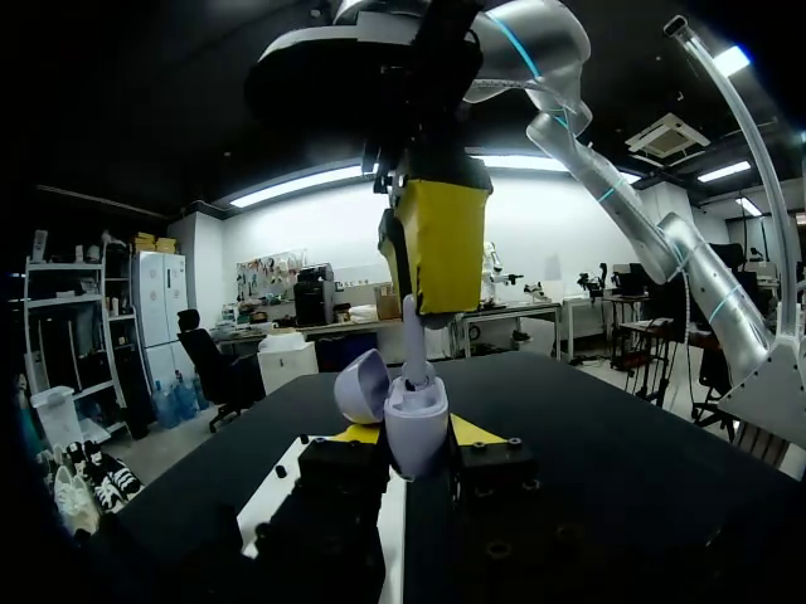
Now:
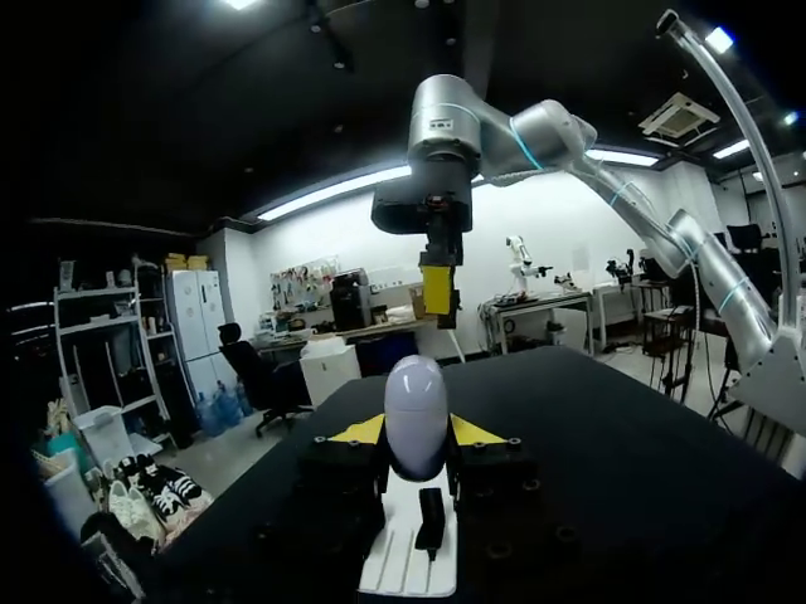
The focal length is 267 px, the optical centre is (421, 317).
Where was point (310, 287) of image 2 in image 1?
[275, 280]
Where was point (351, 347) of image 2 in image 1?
[311, 344]
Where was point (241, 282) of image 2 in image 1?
[206, 269]
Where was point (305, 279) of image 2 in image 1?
[271, 271]
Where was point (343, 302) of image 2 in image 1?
[307, 297]
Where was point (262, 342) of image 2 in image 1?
[222, 333]
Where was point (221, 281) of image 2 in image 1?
[187, 266]
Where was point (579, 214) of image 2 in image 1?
[554, 226]
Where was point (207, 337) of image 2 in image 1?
[168, 324]
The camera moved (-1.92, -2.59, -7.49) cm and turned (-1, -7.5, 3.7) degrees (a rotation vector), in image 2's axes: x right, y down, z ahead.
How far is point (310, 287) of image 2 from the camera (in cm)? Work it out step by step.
Match in image 1: (275, 280)
Lens distortion: too large to triangulate
Depth ≈ 336.2 cm
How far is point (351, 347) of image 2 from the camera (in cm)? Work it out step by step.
Match in image 1: (311, 344)
Lens distortion: small
Corrected for the turn = (311, 344) rotated by (1, 7.5, -3.7) degrees = (352, 344)
Parallax in y = 344 - 347 = -3 px, too small to triangulate
Depth ≈ 241.4 cm
